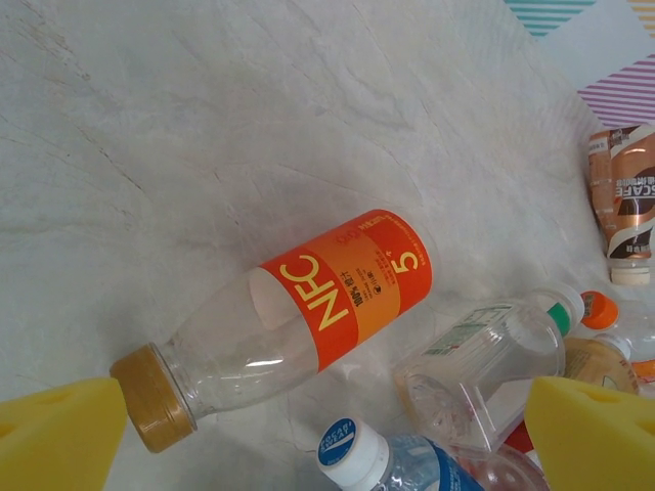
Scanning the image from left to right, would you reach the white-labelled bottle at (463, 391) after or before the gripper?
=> after
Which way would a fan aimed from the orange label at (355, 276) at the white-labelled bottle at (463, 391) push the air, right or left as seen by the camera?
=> right
